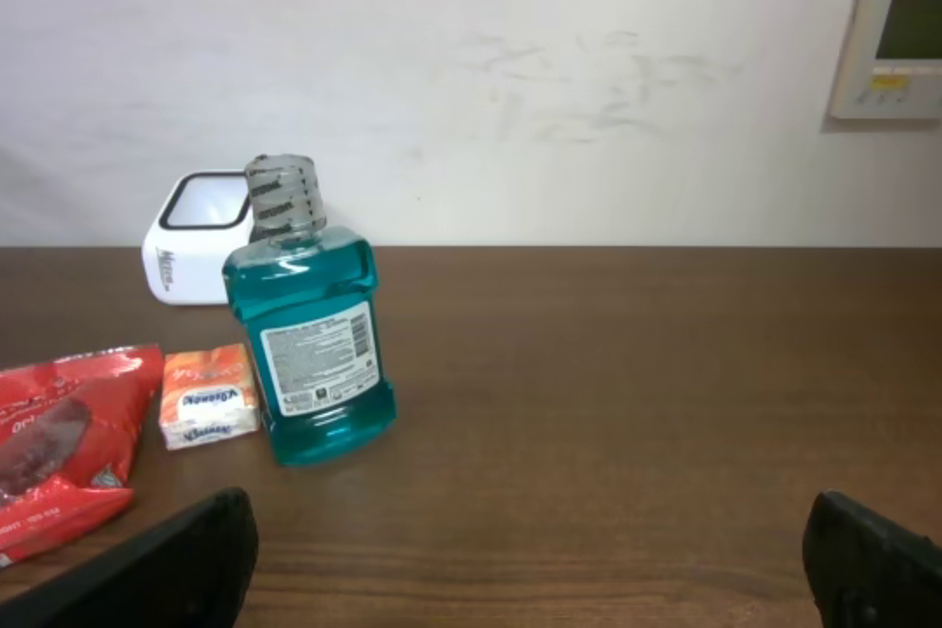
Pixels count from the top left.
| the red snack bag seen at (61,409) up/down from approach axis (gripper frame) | 10.3 centimeters down |
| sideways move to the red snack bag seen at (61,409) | 25.4 centimeters left |
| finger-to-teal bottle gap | 22.0 centimeters |
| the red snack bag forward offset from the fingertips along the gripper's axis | 18.1 centimeters |
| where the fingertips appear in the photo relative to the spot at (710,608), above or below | above |
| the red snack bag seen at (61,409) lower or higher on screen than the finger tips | higher |
